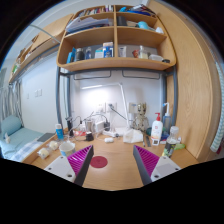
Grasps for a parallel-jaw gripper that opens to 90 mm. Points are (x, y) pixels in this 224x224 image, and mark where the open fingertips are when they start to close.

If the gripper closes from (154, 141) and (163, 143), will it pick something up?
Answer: No

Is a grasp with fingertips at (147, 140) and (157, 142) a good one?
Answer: No

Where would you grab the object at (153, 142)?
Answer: [[150, 142], [159, 144]]

